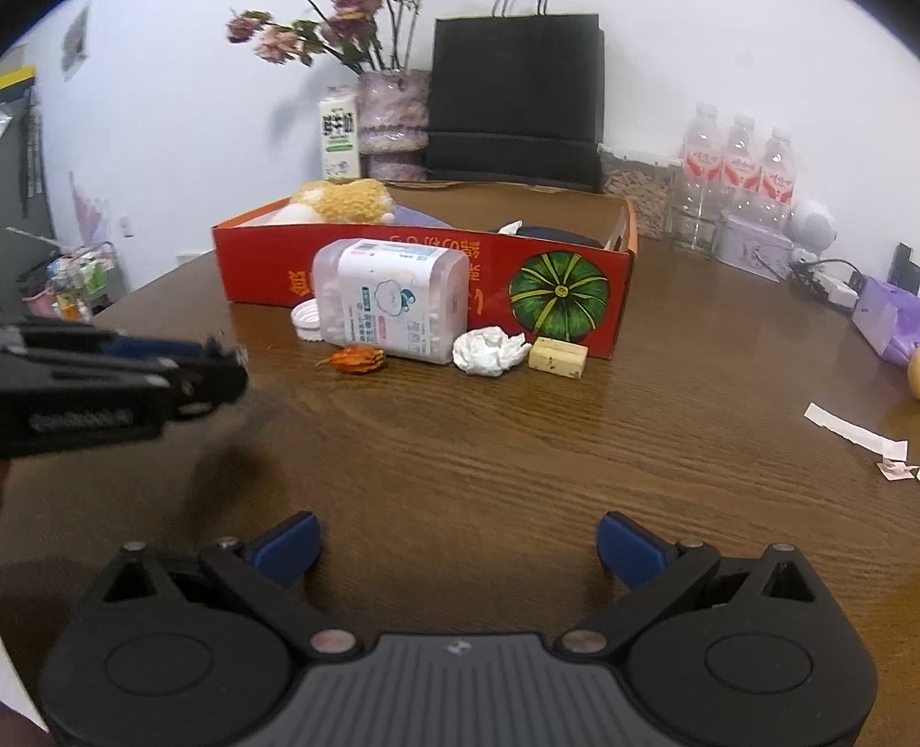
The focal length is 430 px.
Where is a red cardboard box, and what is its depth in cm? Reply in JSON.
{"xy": [518, 276], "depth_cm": 24.2}
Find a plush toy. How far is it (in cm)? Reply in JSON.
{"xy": [362, 200], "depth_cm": 33.4}
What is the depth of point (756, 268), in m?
0.454
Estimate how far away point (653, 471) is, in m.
0.185
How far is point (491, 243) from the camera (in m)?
0.234
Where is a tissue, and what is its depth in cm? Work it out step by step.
Location: (487, 351)
Opposite edges: (452, 351), (528, 351)
Size in pixels = 528 - 452 = 76 px
True size ≈ 4.3 cm
Depth = focal length * true size / size in pixels = 430 * 4.3 / 76 = 24.3 cm
